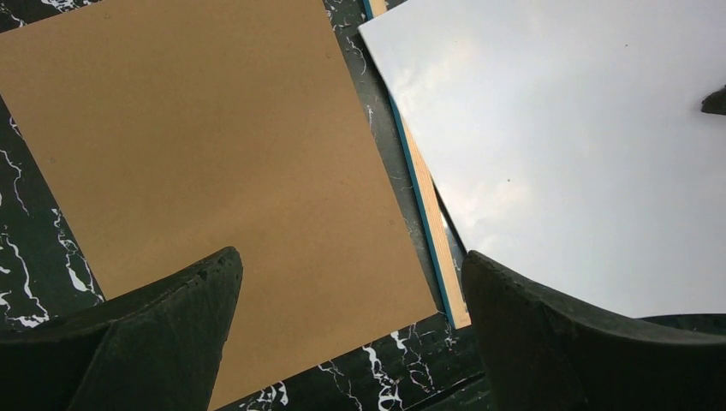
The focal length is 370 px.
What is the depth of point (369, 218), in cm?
38.5
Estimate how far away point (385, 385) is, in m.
0.413
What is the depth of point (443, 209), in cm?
39.8
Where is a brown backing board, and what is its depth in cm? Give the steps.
Location: (182, 100)
Endpoints: (75, 234), (364, 119)
Size in pixels = √((364 − 75)² + (234 − 119)²) = 311 px
Actual size ≈ 30.0 cm
Distance from the camera = focal length × actual size / size in pixels = 370 × 30.0 / 311 = 35.7 cm
